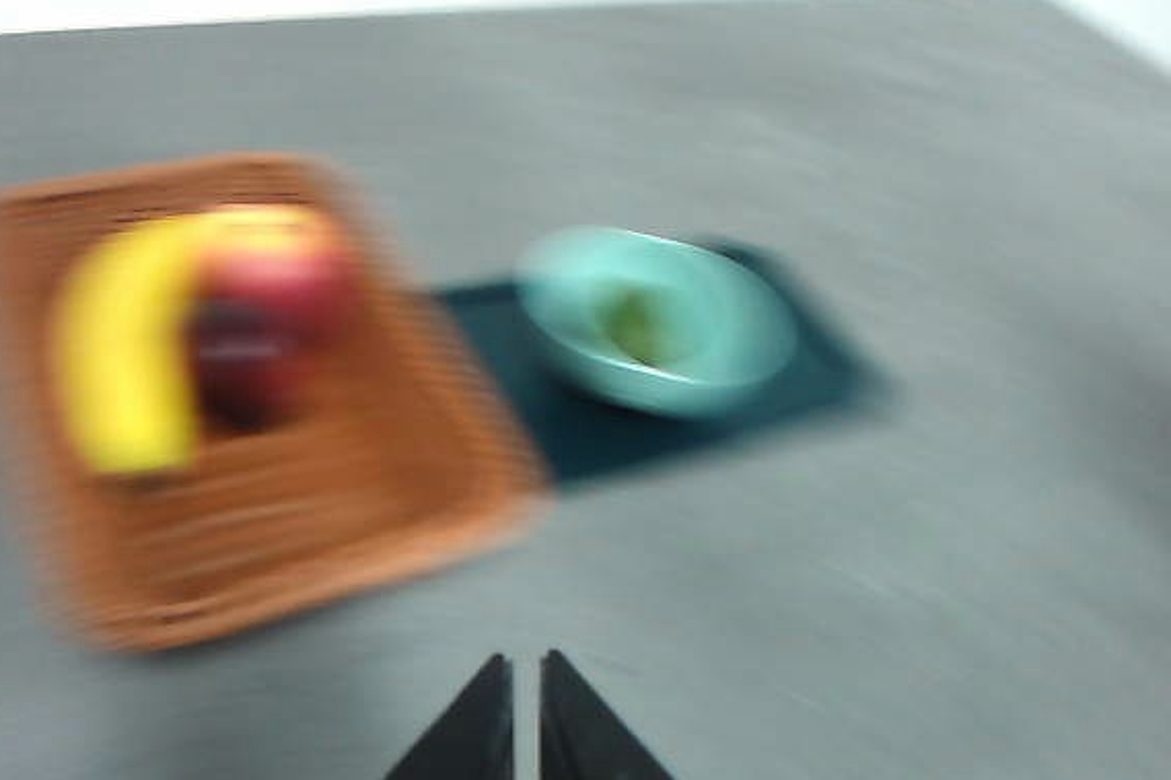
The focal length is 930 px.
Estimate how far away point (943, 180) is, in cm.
76.4
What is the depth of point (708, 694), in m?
0.43
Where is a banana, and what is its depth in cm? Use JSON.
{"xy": [126, 398], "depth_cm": 43.0}
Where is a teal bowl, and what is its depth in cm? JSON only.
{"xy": [725, 332], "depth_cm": 53.9}
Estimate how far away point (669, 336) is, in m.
0.54
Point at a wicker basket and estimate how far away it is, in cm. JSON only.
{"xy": [404, 466], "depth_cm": 46.9}
